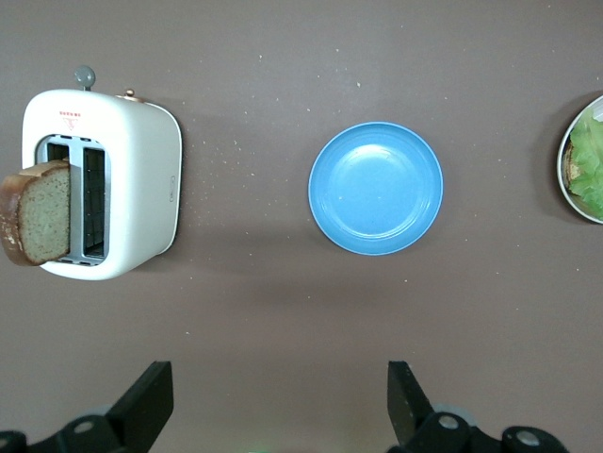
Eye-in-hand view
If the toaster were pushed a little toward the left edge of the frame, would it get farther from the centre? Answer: yes
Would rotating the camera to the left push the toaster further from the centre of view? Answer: no
